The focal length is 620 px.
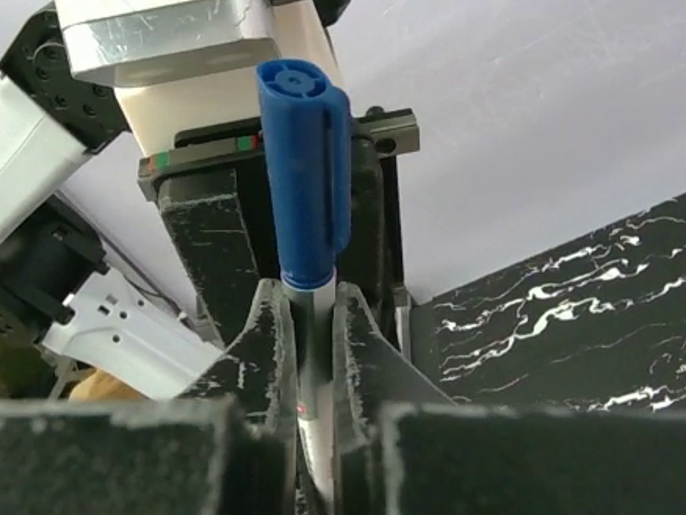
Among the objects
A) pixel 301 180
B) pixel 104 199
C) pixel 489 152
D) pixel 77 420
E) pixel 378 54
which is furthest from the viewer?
pixel 104 199

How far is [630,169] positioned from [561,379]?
0.259 m

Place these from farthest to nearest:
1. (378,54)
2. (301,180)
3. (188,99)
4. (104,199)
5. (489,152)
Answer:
(104,199) → (489,152) → (378,54) → (188,99) → (301,180)

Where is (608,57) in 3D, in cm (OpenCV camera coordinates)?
(26.7, -20.2, 60.9)

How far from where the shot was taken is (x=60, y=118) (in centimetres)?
26.9

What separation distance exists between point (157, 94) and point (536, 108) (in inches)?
22.27

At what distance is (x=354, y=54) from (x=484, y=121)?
0.159 m

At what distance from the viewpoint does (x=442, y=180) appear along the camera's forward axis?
712 millimetres

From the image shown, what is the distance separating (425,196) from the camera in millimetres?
727

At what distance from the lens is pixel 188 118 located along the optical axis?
0.536ft

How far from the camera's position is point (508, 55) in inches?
24.27

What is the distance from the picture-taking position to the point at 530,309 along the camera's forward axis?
657 mm

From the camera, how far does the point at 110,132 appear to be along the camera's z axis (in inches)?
10.31

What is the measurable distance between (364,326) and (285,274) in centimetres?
2.1

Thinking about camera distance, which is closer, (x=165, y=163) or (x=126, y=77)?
(x=126, y=77)

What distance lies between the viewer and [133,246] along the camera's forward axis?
78.4 cm

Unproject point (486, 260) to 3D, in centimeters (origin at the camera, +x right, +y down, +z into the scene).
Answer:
(17.2, 0.3, 74.3)

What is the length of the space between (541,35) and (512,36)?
27 mm

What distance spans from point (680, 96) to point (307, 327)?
63.9 cm

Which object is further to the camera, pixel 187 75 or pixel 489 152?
pixel 489 152

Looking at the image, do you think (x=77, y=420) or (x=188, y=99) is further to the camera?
(x=188, y=99)

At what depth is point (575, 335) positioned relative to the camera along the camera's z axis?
59.9 centimetres

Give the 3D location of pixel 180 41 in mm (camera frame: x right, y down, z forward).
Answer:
(-32, -42, 116)
